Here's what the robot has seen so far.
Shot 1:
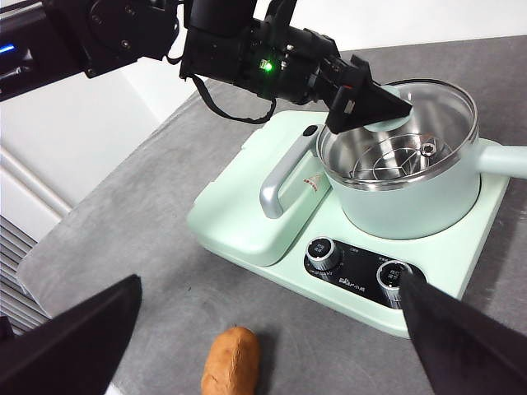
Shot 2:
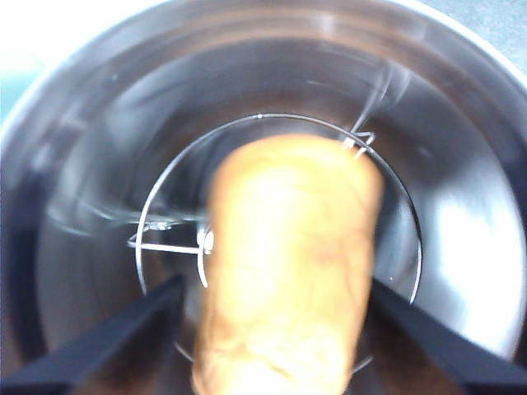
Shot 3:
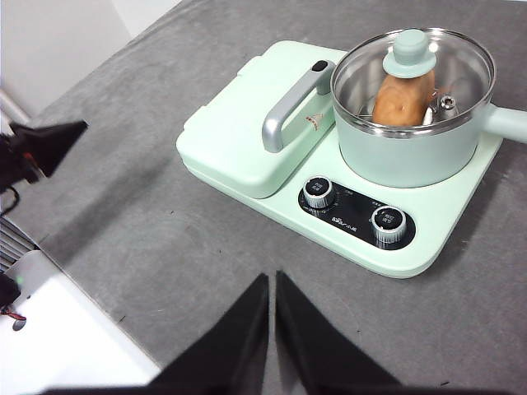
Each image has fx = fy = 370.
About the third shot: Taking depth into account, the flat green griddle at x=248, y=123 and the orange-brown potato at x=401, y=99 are 19.0 cm apart.
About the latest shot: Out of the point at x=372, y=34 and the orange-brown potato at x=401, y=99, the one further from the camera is the point at x=372, y=34.
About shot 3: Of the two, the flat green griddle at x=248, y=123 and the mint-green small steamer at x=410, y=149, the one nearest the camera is the mint-green small steamer.
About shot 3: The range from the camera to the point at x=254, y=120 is 47.8 cm.
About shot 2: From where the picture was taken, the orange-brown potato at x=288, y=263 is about 9.1 cm away.
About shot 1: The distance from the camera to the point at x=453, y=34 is 69.1 cm.
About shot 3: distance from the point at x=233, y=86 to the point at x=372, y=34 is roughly 30.6 cm
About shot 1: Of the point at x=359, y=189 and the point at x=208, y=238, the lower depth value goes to the point at x=359, y=189.
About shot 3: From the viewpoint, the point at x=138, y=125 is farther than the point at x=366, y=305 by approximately 29.2 cm.
